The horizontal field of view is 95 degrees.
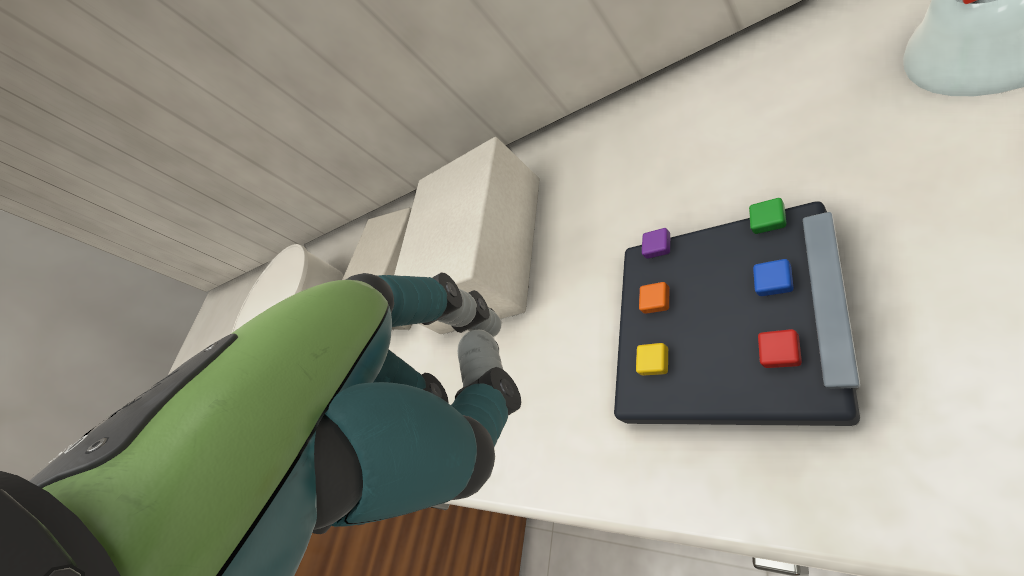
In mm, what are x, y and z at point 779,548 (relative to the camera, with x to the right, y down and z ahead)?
(184, 179, 324)

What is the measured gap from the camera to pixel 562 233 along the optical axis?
1.994ft

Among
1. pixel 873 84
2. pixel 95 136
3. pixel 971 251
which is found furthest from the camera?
pixel 95 136

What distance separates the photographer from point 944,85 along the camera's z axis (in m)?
0.378

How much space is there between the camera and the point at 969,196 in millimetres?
341

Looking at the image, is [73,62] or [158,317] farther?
[158,317]

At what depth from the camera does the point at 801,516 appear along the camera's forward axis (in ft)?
1.061

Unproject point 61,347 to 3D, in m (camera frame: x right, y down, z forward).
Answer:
(-1.700, 0.225, 1.782)

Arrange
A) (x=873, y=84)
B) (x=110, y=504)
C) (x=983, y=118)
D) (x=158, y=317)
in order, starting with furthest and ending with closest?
(x=158, y=317), (x=873, y=84), (x=983, y=118), (x=110, y=504)

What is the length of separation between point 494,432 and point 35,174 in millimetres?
1526

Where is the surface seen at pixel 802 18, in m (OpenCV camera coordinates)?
(0.313, -0.290, 0.508)

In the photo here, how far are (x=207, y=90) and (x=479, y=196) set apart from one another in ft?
1.774

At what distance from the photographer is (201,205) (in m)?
1.126

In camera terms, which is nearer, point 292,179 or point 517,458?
point 517,458

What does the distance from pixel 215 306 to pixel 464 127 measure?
4.096ft

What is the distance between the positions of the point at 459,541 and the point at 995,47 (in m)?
1.382

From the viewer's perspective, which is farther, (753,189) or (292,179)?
(292,179)

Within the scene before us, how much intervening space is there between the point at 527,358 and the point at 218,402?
48.2cm

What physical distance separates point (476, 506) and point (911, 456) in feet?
1.259

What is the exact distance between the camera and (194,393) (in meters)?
0.082

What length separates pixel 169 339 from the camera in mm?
2043

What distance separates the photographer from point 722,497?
0.359 m

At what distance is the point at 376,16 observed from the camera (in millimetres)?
606
